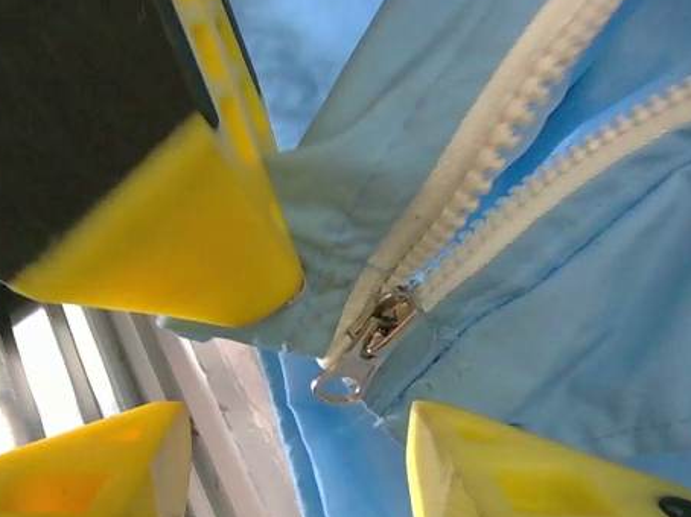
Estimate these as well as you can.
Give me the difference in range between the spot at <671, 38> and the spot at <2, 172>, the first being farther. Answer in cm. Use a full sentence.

The spot at <671, 38> is farther from the camera than the spot at <2, 172> by 11.3 centimeters.

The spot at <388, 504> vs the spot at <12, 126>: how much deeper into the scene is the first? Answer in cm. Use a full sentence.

The additional distance from the camera to the spot at <388, 504>, beyond the spot at <12, 126>, is 12.5 centimeters.

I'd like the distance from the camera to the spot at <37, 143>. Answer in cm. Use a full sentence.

As far as I can tell, the spot at <37, 143> is 7.0 centimeters from the camera.

